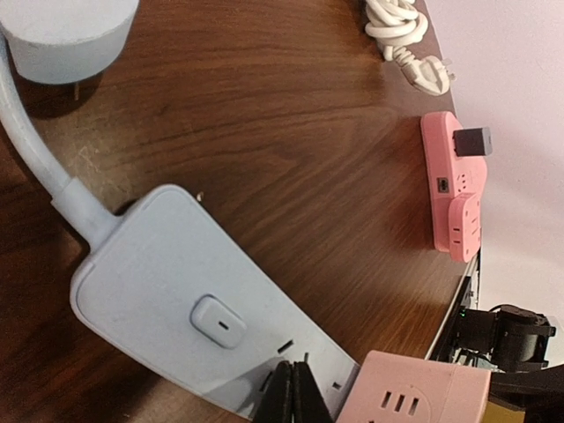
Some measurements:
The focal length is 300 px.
Operator: please estimate depth for the spot at pixel (178, 215)
Use millimetres.
Robot: about 74 mm
Operator: At what distance from the camera does the spot at pixel (219, 383) appear (millimetres)?
Robot: about 80 mm
Operator: How far is it from the spot at pixel (219, 383) over to the spot at pixel (178, 215) (millimetres)?
Robot: about 52 mm
Operator: Measure the spot at pixel (409, 218) to the spot at pixel (176, 15), straight line. Use millimetres.
Robot: about 229 mm
Operator: Estimate the distance from the camera to the spot at pixel (119, 83). Use millimetres.
Robot: about 83 mm
